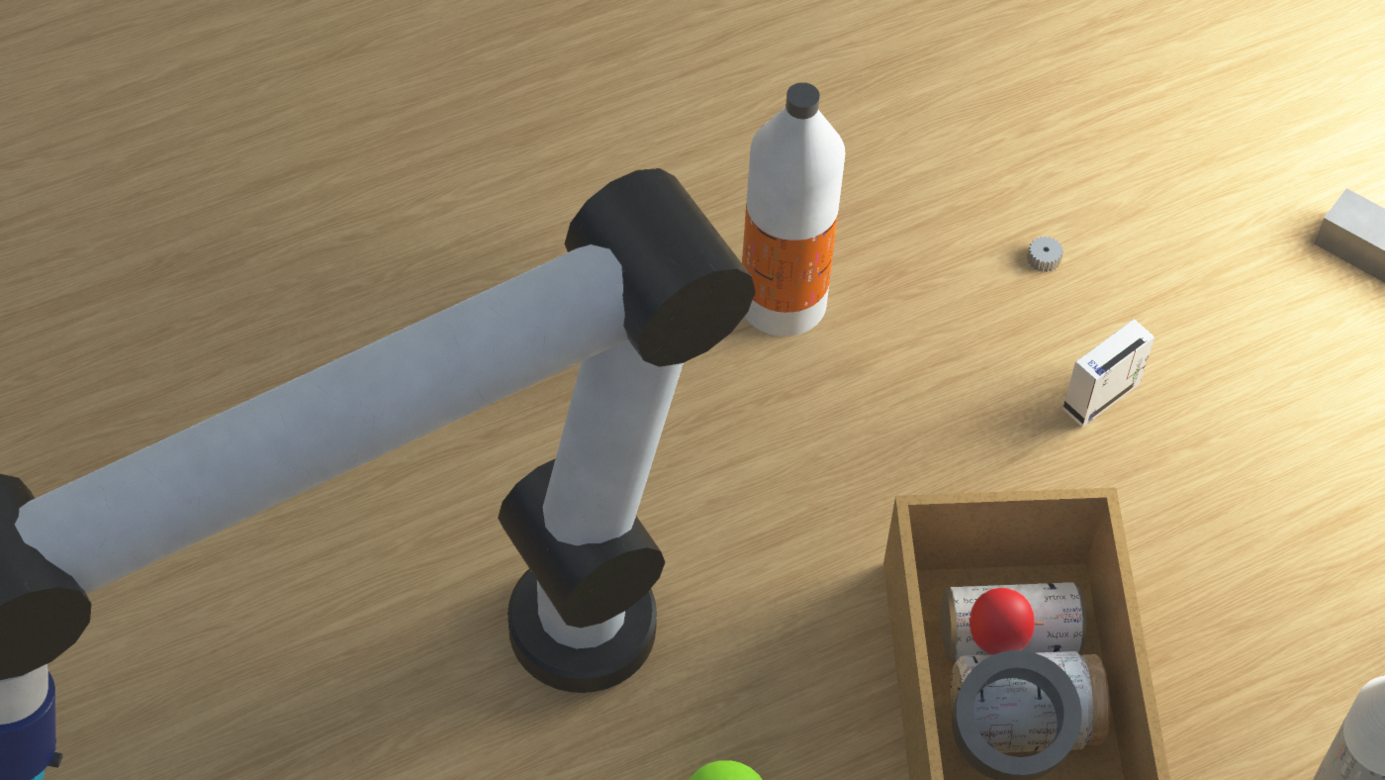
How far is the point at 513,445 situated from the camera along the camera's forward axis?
7.882 ft

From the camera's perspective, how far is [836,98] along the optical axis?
2.663 m

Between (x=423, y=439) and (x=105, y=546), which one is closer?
(x=105, y=546)

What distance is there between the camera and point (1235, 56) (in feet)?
8.903

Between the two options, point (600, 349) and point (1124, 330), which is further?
point (1124, 330)

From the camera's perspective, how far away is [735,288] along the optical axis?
73.79 inches

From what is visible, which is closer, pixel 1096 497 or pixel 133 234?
pixel 1096 497

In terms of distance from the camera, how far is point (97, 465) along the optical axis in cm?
237.6

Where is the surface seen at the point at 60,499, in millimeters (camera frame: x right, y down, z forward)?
(-455, 79, 1804)

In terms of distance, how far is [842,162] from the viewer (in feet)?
7.579

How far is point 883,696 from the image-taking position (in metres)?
2.261

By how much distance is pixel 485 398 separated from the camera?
6.096 feet

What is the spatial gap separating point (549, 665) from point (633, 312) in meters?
0.491

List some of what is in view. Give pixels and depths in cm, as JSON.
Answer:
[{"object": "bottle", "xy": [792, 215], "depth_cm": 232.6}]

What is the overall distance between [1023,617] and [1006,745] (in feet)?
0.373

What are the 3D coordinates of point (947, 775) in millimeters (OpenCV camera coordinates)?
(225, 341, 2215)

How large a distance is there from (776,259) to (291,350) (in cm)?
48.7

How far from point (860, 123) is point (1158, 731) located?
31.79 inches
